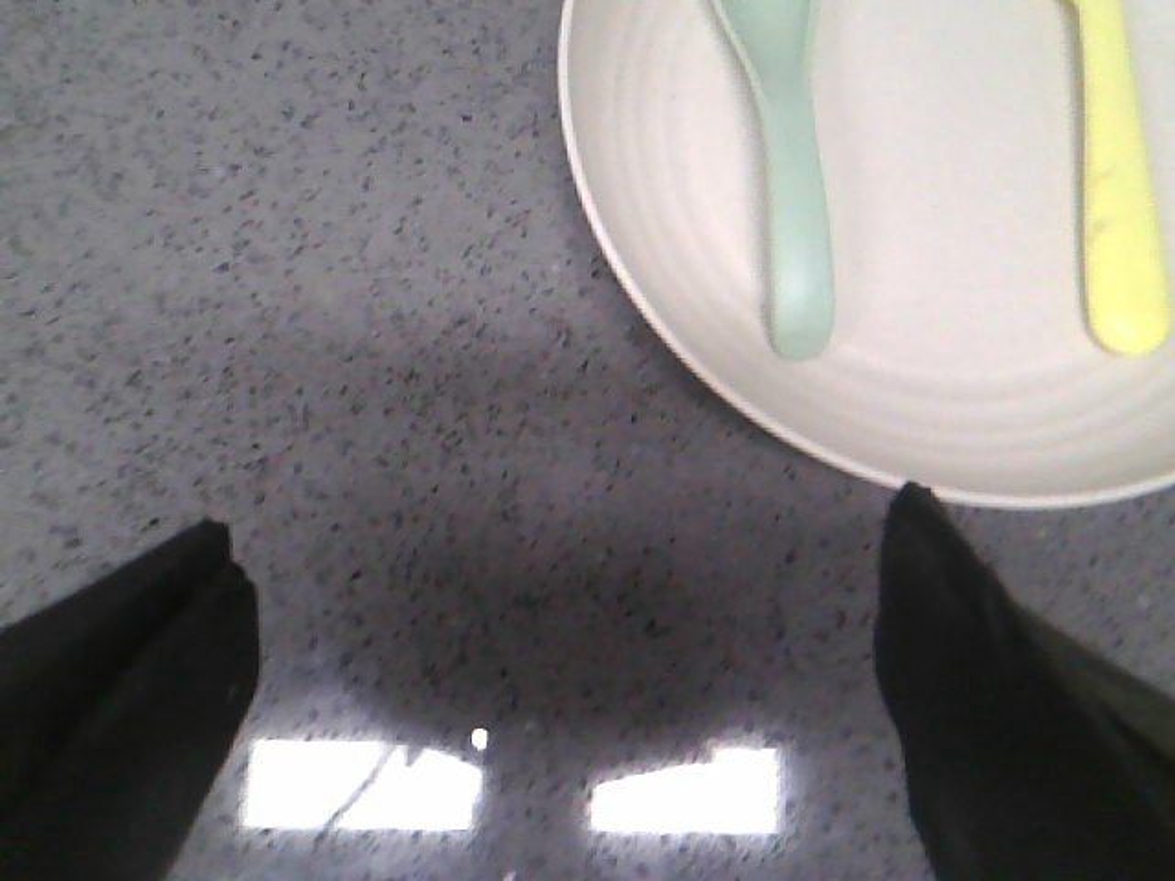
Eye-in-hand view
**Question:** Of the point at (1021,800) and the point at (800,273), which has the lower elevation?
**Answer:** the point at (800,273)

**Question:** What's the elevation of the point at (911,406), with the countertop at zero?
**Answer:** 0.0cm

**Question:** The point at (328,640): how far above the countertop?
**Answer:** 0.0cm

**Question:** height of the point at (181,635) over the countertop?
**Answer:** 14.9cm

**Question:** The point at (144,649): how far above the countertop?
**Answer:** 15.4cm

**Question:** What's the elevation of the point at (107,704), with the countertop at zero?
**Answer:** 15.8cm

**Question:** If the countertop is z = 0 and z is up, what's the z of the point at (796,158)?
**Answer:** 1.8cm

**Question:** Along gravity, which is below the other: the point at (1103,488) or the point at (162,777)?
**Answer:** the point at (1103,488)

